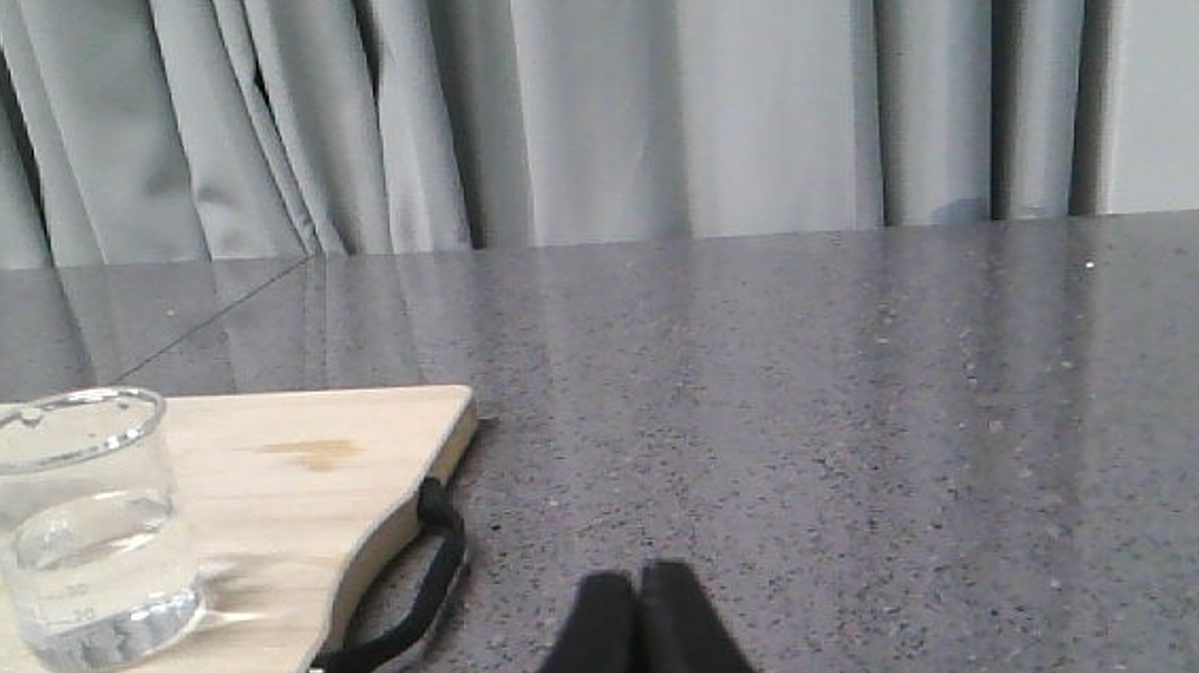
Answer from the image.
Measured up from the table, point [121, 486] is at 2.4 in.
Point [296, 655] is 0.7 in above the table.
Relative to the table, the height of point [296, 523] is 0.7 in.
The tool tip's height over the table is 4.0 in.
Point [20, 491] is 2.6 in above the table.
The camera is 6.7 in above the table.
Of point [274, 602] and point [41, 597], point [41, 597] is higher.
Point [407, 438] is 0.7 in above the table.
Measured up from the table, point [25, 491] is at 2.6 in.
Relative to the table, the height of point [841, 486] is 0.0 in.
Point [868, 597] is 0.0 in above the table.
